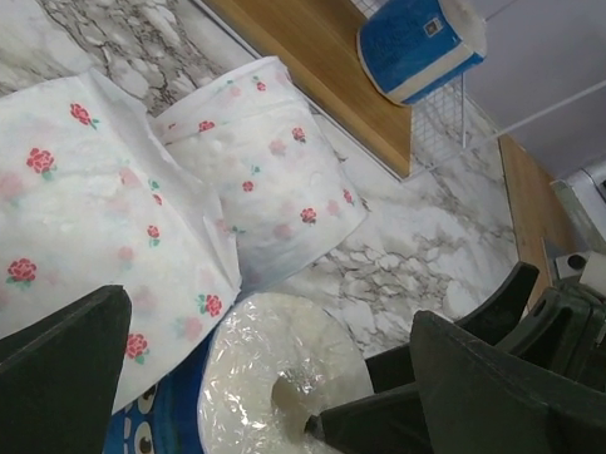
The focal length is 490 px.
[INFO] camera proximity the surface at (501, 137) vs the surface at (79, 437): The surface at (79, 437)
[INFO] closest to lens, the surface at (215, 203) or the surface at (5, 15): The surface at (215, 203)
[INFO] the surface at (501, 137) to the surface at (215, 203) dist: 29.6 in
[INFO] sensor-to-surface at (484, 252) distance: 26.2 in
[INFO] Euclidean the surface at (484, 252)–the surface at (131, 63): 19.9 in
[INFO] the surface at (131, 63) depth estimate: 13.9 in
